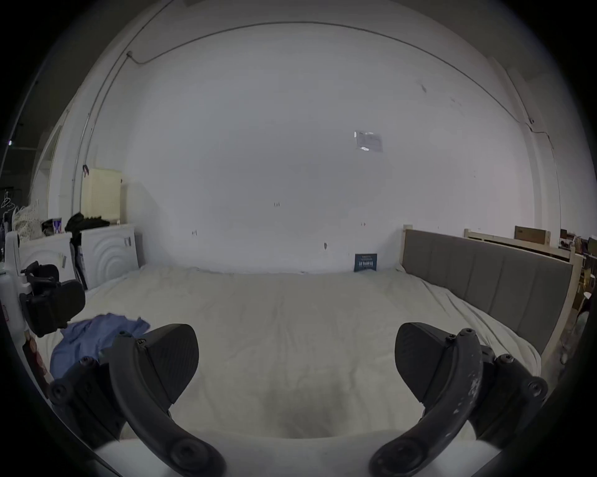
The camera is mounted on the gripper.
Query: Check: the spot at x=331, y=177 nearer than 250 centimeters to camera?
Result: yep
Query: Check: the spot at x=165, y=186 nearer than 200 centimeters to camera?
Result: yep
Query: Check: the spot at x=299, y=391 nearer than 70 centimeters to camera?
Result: yep
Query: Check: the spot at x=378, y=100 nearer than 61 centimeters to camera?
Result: nope
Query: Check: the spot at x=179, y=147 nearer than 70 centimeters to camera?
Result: nope
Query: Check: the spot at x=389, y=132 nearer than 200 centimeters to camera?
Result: yep
